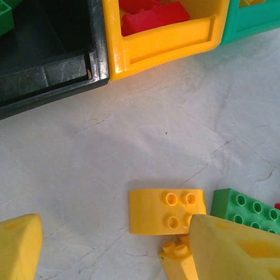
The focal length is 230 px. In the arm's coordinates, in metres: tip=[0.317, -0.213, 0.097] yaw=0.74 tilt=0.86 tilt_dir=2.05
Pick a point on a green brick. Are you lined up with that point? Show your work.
Green brick: at (246, 210)
Where the gripper would land if lowered straight down: (84, 227)
Error right in the image ≈ 0.125 m
Error up in the image ≈ 0.012 m
Image right, in the arm's axes = (cos(yaw), sin(yaw)) = (cos(0.74), sin(0.74)) = (0.738, 0.674)
Image up, in the arm's axes = (-sin(yaw), cos(yaw)) = (-0.674, 0.738)
Move = error right × image right + error up × image up = 0.125 × (0.738, 0.674) + 0.012 × (-0.674, 0.738) = (0.084, 0.093) m
Target = tip + move = (0.317, -0.213) + (0.084, 0.093) = (0.401, -0.120) m
Length of the move = √(0.084² + 0.093²) = 0.125 m
Lined up (within 0.02 m)? 0.125 ≥ 0.02, so no
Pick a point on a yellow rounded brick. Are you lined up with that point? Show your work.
Yellow rounded brick: at (167, 210)
Where the gripper would land if lowered straight down: (84, 227)
Error right in the image ≈ 0.055 m
Error up in the image ≈ 0.011 m
Image right, in the arm's axes = (cos(yaw), sin(yaw)) = (cos(0.74), sin(0.74)) = (0.738, 0.674)
Image up, in the arm's axes = (-sin(yaw), cos(yaw)) = (-0.674, 0.738)
Move = error right × image right + error up × image up = 0.055 × (0.738, 0.674) + 0.011 × (-0.674, 0.738) = (0.033, 0.045) m
Target = tip + move = (0.317, -0.213) + (0.033, 0.045) = (0.350, -0.168) m
Length of the move = √(0.033² + 0.045²) = 0.056 m
Lined up (within 0.02 m)? 0.056 ≥ 0.02, so no
